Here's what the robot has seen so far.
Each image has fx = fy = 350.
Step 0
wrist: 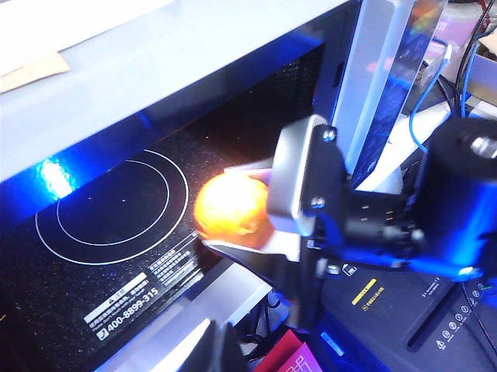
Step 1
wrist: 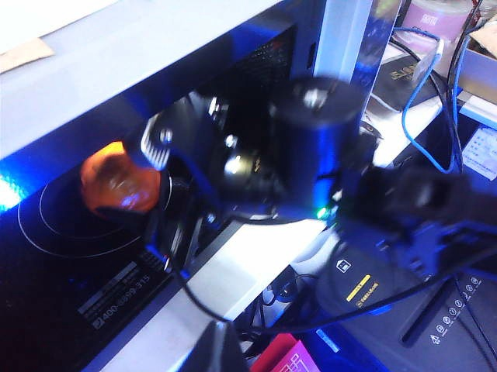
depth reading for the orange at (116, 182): 0.276 meters
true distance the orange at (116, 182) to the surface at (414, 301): 0.499 meters
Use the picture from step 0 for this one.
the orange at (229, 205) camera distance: 0.281 meters
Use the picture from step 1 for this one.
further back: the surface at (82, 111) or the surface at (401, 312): the surface at (401, 312)
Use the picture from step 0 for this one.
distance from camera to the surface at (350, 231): 0.254 meters
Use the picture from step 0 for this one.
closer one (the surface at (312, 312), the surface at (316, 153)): the surface at (316, 153)
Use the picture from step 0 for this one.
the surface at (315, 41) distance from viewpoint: 0.231 meters
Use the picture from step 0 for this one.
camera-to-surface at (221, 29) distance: 0.191 meters
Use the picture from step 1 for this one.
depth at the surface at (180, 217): 0.275 meters
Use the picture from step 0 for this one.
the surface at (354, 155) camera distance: 0.354 meters
